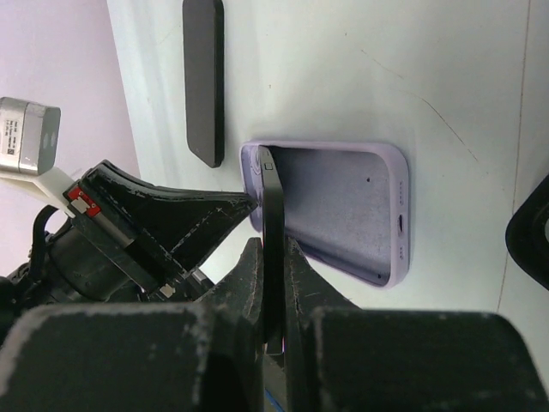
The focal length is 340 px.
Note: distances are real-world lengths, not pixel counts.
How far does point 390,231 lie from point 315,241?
0.230 ft

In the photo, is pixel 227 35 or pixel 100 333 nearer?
pixel 100 333

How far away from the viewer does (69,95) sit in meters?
0.65

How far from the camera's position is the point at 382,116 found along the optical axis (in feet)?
0.55

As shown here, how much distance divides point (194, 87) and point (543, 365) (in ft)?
1.07

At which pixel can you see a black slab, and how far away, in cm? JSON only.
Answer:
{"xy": [203, 77], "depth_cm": 30.9}

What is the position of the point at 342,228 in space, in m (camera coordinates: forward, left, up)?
(0.208, -0.043, -0.017)

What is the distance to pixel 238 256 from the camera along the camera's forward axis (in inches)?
14.18

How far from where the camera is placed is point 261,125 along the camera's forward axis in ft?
0.86

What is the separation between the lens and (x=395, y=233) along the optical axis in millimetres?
170

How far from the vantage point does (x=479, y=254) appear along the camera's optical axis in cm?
14.0

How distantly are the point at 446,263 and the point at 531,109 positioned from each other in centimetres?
7.3

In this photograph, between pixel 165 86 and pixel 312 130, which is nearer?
pixel 312 130

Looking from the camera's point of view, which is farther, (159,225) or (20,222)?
(20,222)

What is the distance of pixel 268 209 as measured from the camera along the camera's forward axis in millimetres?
127

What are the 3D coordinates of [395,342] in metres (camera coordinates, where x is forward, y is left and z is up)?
(0.032, -0.012, -0.014)

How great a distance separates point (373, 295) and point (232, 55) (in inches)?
8.37

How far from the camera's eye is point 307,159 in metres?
0.22
